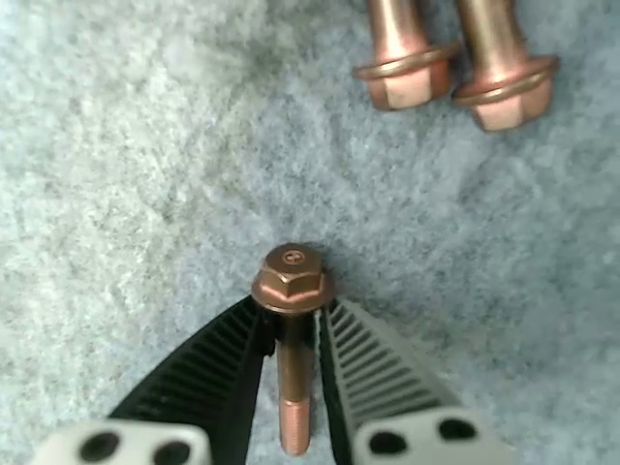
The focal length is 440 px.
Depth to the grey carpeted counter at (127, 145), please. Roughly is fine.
10 centimeters
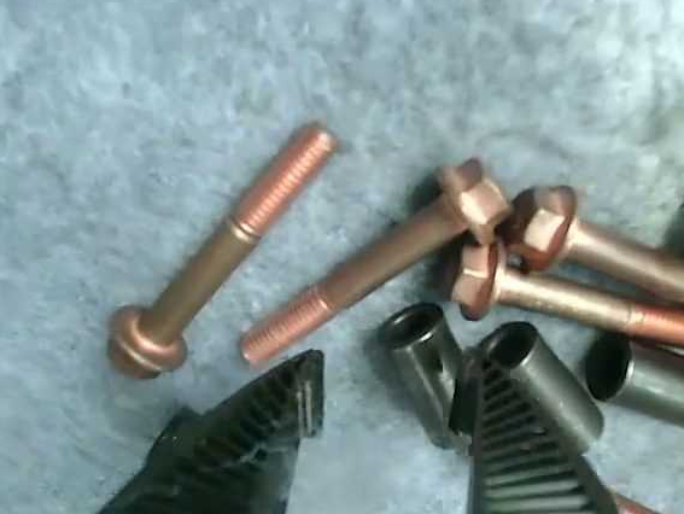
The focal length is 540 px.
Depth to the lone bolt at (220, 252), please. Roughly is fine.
13 centimeters
